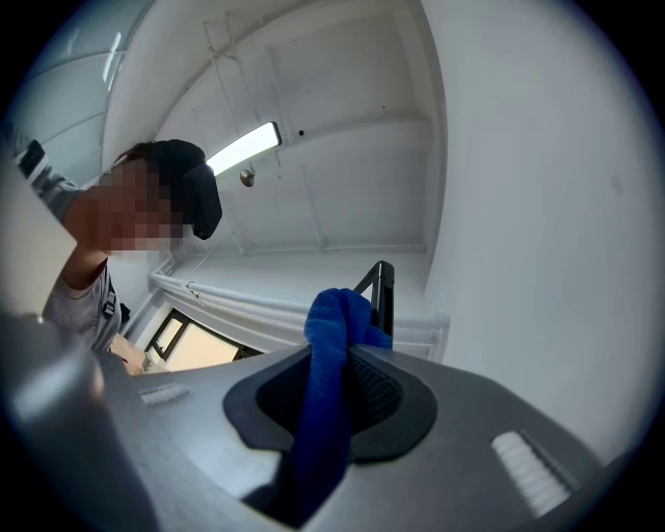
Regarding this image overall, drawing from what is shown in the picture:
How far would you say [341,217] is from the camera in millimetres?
1880

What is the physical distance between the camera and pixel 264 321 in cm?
147.8

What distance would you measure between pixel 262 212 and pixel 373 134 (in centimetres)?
173.6

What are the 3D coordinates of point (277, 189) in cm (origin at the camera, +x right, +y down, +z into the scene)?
(-69.8, -97.4, 183.1)

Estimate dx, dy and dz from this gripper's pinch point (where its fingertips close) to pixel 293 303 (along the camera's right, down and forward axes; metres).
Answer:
(-0.260, 0.204, 0.929)

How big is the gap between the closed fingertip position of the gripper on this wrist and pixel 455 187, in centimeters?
89.2

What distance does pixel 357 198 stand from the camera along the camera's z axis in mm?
1678

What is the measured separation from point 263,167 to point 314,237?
1127 millimetres

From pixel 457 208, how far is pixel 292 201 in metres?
1.781

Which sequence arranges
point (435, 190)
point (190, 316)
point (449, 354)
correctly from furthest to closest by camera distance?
point (190, 316) → point (435, 190) → point (449, 354)

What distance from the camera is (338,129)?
1254 millimetres

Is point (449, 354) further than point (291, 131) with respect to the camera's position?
No

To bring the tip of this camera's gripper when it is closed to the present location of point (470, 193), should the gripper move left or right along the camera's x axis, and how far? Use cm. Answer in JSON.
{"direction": "right", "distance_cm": 55.4}

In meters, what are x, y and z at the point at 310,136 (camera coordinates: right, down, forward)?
(-0.234, -1.340, 1.353)

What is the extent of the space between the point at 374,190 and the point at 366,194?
0.333ft

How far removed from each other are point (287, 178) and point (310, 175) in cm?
29.9

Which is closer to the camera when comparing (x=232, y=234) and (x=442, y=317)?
(x=442, y=317)

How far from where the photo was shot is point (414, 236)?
5.770ft

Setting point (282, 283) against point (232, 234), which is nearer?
point (282, 283)

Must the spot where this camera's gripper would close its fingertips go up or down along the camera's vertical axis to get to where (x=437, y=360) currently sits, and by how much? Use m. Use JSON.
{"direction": "down", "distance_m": 0.525}

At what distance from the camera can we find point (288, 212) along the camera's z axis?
2.017 m

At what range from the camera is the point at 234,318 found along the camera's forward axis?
1767mm

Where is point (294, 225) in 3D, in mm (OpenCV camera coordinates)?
(-537, -563, 2139)

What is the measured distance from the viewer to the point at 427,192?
139.0cm

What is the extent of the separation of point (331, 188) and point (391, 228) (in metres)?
0.828

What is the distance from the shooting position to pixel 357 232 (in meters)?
1.941

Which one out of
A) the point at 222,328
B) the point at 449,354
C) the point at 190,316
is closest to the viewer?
the point at 449,354
